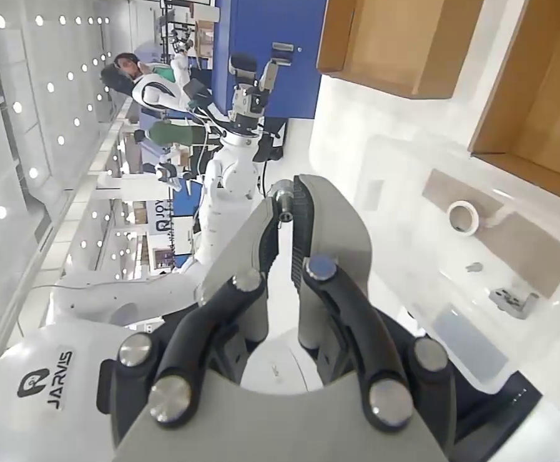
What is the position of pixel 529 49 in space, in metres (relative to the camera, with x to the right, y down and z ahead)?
(0.247, -0.178, 0.266)

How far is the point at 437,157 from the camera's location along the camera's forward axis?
1.446ft

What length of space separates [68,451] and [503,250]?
1.730ft

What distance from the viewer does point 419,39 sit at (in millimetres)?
439

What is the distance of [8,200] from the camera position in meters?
3.826

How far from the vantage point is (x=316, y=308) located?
0.089 metres

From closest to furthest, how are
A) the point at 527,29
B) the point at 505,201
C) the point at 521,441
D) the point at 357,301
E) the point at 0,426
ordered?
the point at 357,301 < the point at 527,29 < the point at 0,426 < the point at 505,201 < the point at 521,441

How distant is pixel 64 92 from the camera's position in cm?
491.2

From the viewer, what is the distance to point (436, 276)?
1.536 feet

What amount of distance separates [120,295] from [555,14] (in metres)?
0.744

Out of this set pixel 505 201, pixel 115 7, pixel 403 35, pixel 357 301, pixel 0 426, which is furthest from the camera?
pixel 115 7

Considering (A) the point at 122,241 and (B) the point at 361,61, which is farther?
(A) the point at 122,241

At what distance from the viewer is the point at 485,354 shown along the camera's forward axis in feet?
1.288

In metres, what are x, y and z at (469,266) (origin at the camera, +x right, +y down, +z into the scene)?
(0.265, 0.048, 0.417)

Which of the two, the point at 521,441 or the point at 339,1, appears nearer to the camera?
the point at 339,1

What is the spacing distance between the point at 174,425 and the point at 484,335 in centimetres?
46.6

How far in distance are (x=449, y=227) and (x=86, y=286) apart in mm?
624

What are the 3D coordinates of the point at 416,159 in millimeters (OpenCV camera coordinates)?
(228, -118, 479)

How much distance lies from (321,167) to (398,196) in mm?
268

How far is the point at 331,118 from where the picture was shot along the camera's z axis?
687mm

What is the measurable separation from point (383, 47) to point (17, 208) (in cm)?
521.7

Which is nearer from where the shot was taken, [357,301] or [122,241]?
[357,301]

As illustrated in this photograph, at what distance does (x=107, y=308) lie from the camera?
562 millimetres
